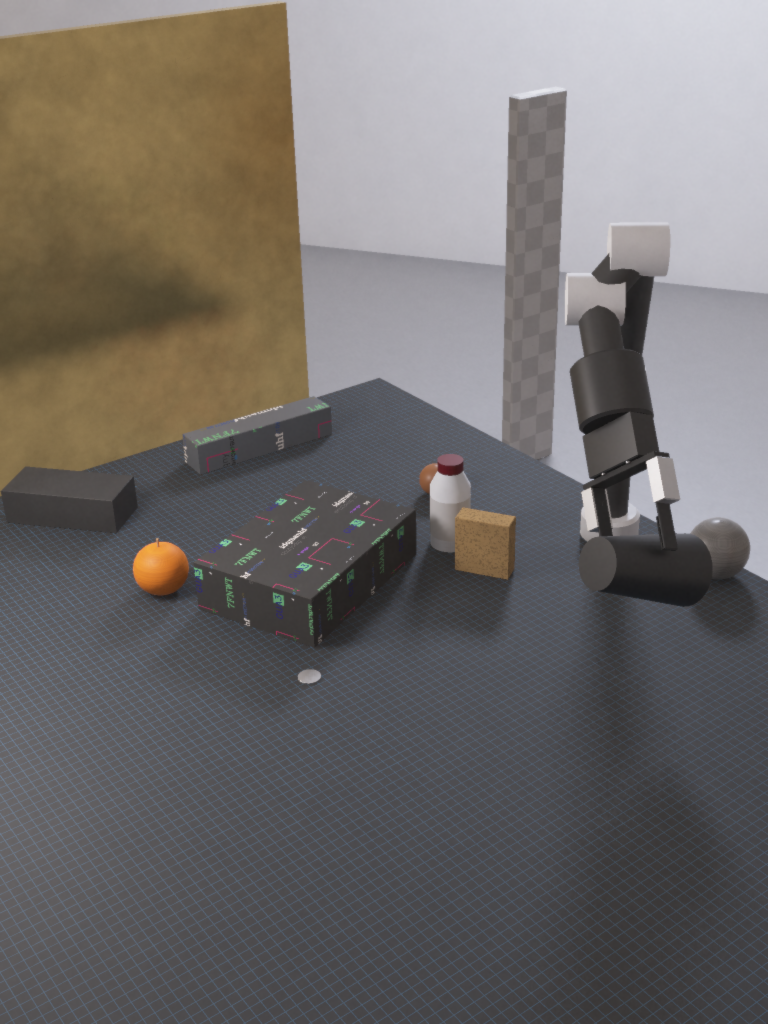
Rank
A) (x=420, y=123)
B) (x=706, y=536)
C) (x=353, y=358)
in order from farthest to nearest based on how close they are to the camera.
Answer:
(x=420, y=123)
(x=353, y=358)
(x=706, y=536)

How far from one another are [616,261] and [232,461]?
2.153 ft

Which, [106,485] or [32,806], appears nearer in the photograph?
[32,806]

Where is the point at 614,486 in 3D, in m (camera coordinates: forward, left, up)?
(1.495, -0.265, 0.029)

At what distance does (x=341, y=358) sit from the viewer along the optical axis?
4.10 meters

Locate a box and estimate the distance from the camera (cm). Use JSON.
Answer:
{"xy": [256, 434], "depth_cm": 174.0}

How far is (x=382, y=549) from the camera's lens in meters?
1.44

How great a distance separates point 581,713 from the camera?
125.6 cm

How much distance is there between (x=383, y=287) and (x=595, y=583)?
359.4 cm

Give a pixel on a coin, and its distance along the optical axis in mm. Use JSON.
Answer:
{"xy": [309, 676], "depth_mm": 1317}

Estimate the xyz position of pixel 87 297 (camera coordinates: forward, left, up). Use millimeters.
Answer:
(1890, 431, 312)

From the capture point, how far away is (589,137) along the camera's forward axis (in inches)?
177.45

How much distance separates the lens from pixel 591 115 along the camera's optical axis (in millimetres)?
4470

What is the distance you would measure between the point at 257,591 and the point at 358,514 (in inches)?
6.89

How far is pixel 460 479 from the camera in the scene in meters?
1.49

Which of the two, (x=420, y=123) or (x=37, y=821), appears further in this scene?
(x=420, y=123)

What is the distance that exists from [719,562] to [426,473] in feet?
1.28

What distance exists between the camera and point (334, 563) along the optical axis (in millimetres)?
1393

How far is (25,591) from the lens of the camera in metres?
1.48
